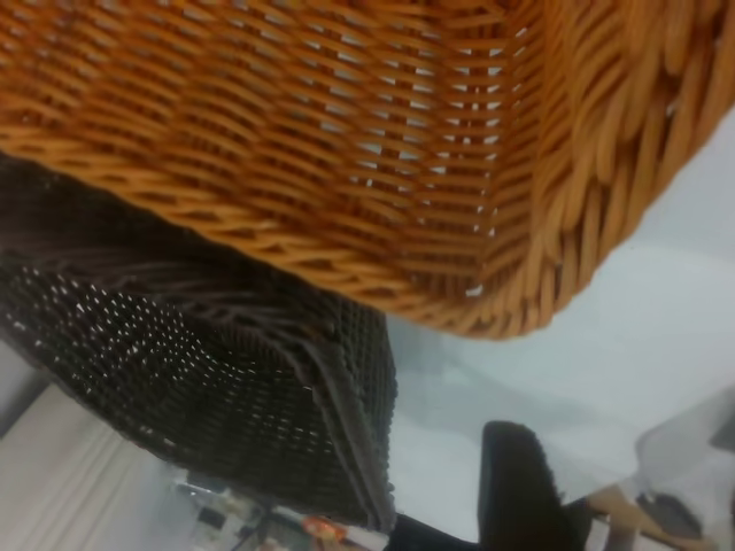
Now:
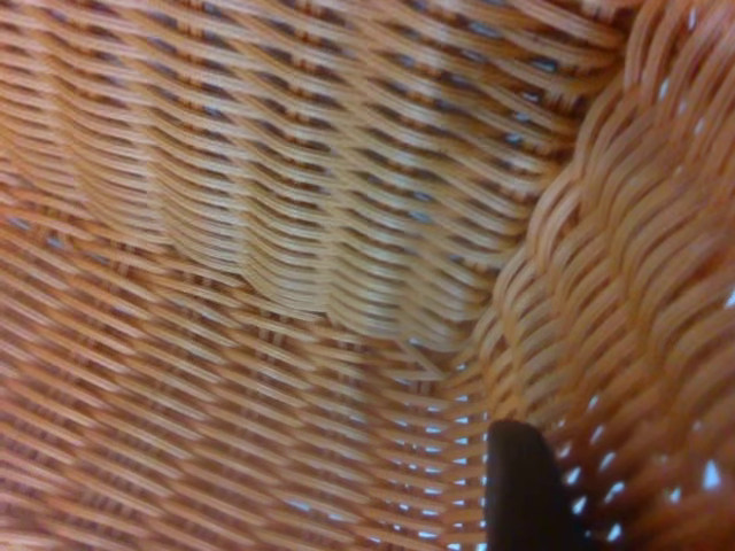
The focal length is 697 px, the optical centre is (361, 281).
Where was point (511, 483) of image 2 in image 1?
on the gripper
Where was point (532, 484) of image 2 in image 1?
on the gripper
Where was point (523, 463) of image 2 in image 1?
on the gripper
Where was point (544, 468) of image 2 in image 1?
on the gripper
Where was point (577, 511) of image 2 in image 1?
on the gripper
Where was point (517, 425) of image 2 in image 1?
on the gripper
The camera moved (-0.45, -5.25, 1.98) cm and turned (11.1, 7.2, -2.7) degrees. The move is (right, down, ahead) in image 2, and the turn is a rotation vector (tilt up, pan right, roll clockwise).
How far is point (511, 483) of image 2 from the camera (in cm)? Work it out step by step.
Same point in image 1: it moves with the camera, so can't triangulate
Depth ≈ 10.3 cm
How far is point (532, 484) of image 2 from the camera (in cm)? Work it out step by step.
Same point in image 1: it moves with the camera, so can't triangulate
Depth ≈ 10.0 cm
